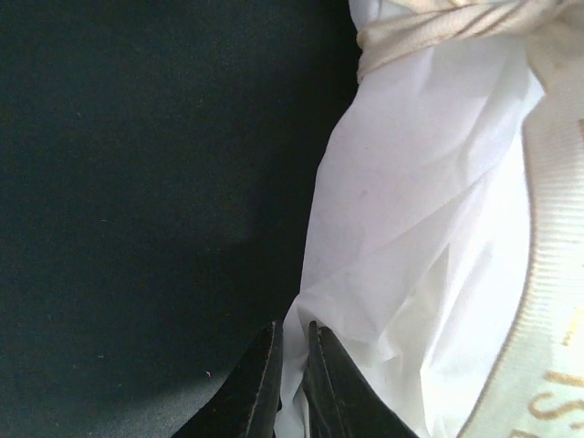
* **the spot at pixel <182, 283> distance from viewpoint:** 10.5 cm
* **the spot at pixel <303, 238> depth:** 11.3 cm
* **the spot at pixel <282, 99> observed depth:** 10.8 cm
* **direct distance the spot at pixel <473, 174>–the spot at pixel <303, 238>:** 5.5 cm
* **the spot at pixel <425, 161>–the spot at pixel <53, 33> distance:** 10.8 cm
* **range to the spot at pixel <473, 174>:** 10.8 cm
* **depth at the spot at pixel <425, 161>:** 10.7 cm
